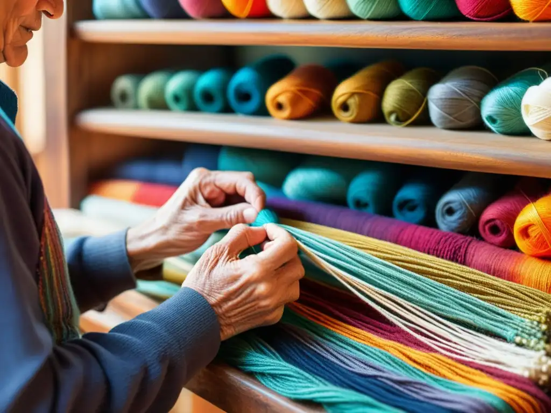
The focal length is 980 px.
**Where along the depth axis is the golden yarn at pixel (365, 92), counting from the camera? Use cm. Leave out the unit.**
117.0

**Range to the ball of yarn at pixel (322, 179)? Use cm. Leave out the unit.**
120.6

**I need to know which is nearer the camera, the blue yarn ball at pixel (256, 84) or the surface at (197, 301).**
surface at (197, 301)

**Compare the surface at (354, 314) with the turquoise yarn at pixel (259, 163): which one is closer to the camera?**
surface at (354, 314)

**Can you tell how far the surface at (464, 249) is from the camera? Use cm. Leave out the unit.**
107.8

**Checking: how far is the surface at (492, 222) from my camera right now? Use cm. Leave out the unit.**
107.9

